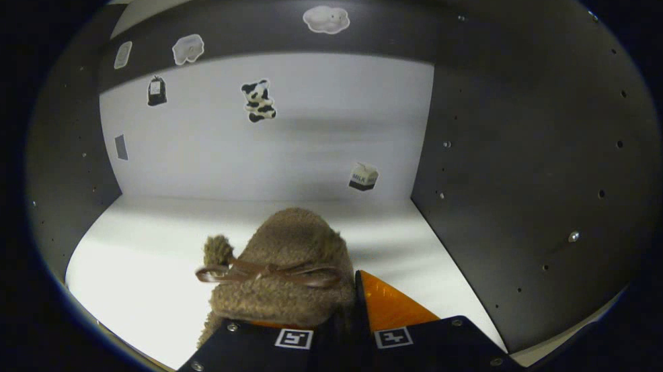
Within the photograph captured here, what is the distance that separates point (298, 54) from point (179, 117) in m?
0.17

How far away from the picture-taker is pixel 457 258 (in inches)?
7.37

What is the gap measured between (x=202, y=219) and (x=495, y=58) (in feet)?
1.25

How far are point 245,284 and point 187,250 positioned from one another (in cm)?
16.3

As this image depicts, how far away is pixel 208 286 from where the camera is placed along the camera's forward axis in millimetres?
159

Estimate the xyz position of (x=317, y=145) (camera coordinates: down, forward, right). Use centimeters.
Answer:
(-5.5, 25.2, -1.7)

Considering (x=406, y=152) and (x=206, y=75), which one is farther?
(x=406, y=152)

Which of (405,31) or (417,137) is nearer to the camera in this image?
(405,31)

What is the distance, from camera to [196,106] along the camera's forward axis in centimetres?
20.2

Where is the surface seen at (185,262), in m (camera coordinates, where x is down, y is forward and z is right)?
(0.098, 0.180, -0.160)

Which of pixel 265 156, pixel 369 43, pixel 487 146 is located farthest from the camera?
pixel 265 156

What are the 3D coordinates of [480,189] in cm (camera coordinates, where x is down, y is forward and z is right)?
(0.5, 15.6, 13.1)

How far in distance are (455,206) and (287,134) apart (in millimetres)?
208

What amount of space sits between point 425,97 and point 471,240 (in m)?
0.20

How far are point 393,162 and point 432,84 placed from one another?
0.13 m

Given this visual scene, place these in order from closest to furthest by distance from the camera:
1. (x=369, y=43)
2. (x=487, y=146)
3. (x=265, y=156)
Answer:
1. (x=487, y=146)
2. (x=369, y=43)
3. (x=265, y=156)

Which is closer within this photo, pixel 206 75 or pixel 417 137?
pixel 206 75

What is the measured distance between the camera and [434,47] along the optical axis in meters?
0.18

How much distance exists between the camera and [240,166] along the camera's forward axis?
257 mm

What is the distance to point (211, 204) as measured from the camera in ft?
0.91

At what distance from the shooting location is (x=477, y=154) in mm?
158

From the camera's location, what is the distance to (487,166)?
0.478 feet

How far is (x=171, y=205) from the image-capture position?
265 millimetres
